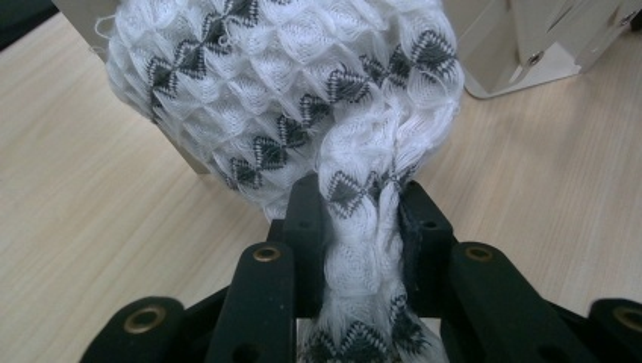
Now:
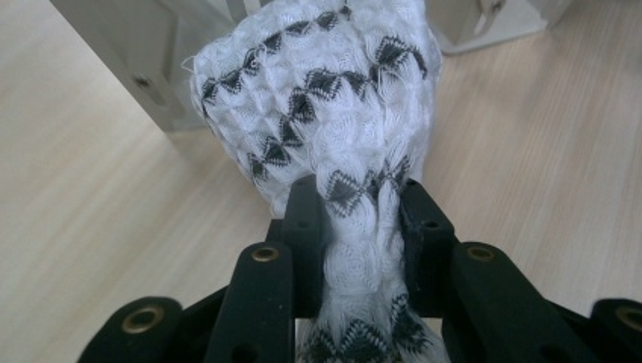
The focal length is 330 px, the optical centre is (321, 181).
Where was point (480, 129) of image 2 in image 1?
[516, 177]
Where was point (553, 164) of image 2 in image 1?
[593, 216]
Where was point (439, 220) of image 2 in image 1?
on the gripper
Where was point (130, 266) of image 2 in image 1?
hidden
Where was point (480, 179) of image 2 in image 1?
[518, 230]
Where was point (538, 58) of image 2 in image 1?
[572, 103]
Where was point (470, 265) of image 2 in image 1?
on the gripper
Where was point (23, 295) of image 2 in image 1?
[58, 340]
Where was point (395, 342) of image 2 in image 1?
on the gripper
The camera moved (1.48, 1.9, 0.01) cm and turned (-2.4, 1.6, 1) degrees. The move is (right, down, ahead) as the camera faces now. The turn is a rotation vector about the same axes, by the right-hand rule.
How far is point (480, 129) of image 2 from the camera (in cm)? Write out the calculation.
Match in image 1: (516, 177)
Lens distortion: small
Without the rotation = (516, 177) rotated by (2.4, -1.6, -1) degrees = (504, 160)
Shift in y = 160 - 129 = 31 px
Pixels from centre = 160 - 181 = -21 px
Depth = (focal length * move down - pixels from centre * move ahead) / shift = (330 * 1.9 - (-21) * 0.01) / 31 = (627 - (-0.21)) / 31 = 627.21 / 31 = 20.2 cm
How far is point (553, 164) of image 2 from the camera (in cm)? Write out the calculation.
Match in image 1: (593, 216)
Lens distortion: small
Without the rotation = (593, 216) rotated by (2.4, -1.6, -1) degrees = (577, 197)
Shift in y = 197 - 164 = 33 px
Pixels from centre = 197 - 181 = 16 px
Depth = (focal length * move down - pixels from centre * move ahead) / shift = (330 * 1.9 - 16 * 0.01) / 33 = (627 - 0.16) / 33 = 626.84 / 33 = 19.0 cm
